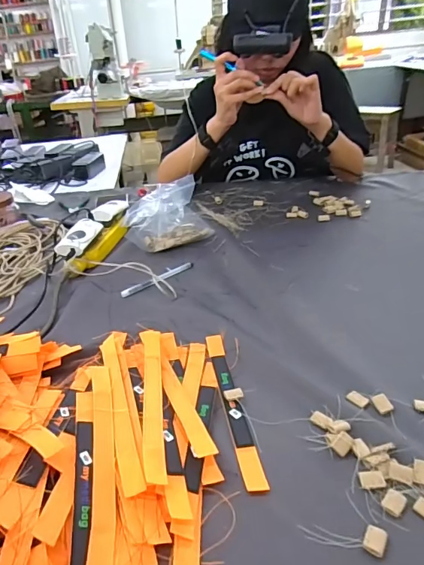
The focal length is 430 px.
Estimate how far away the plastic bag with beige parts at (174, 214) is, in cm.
81.4
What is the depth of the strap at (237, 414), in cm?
47.7
